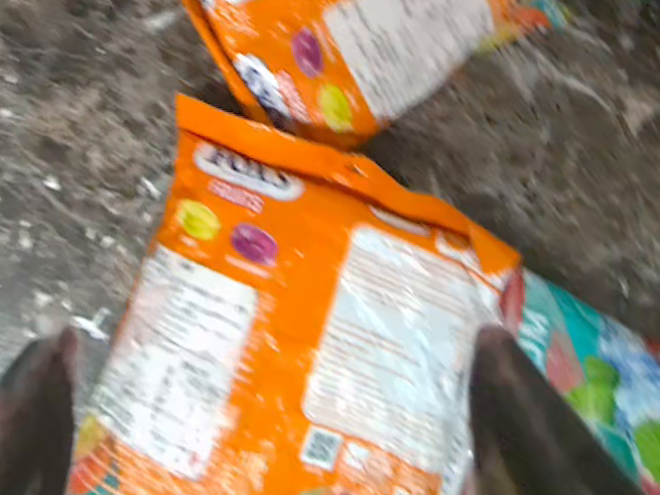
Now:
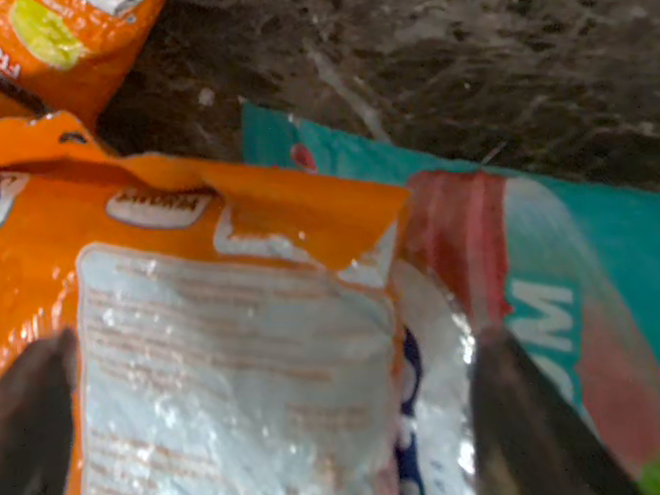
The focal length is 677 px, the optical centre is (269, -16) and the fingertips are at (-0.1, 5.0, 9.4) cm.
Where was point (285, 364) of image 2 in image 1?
[455, 308]
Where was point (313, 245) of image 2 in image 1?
[479, 262]
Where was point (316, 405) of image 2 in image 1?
[464, 330]
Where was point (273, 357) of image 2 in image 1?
[450, 304]
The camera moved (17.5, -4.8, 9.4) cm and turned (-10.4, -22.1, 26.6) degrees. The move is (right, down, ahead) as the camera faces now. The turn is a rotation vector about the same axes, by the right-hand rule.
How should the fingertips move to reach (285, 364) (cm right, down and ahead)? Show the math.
Match in image 1: (455, 308)
Lens distortion: small
Without the rotation = (455, 308) rotated by (10.4, 22.1, -26.6) degrees = (889, 28)
Shift in x = 889 − 285 = 604 px
Pixels from centre = 889 − 269 = 620 px
Depth = (focal length × move right − pixels from centre × move ahead) / shift = (677 × 17.5 − 620 × 9.4) / 604 = (11847.5 − 5828) / 604 = 6019.5 / 604 = 10.0 cm
Right of the camera ≈ 0.2 cm
Down from the camera ≈ 5.3 cm
Offset = (right, down, depth) − fingertips = (0.2, 5.3, 10.0) − (-0.1, 5.0, 9.4) = (0.3, 0.3, 0.6) cm
Between the fingers? yes
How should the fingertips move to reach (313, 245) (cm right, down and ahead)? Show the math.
Match in image 1: (479, 262)
Lens distortion: small
Without the rotation = (479, 262) rotated by (10.4, 22.1, -26.6) degrees = (901, -32)
Shift in x = 901 − 313 = 588 px
Pixels from centre = 901 − 269 = 632 px
Depth = (focal length × move right − pixels from centre × move ahead) / shift = (677 × 17.5 − 632 × 9.4) / 588 = (11847.5 − 5940.8) / 588 = 5906.7 / 588 = 10.0 cm
Right of the camera ≈ 0.6 cm
Down from the camera ≈ 3.6 cm
Offset = (right, down, depth) − fingertips = (0.6, 3.6, 10.0) − (-0.1, 5.0, 9.4) = (0.7, -1.4, 0.6) cm
Between the fingers? maybe
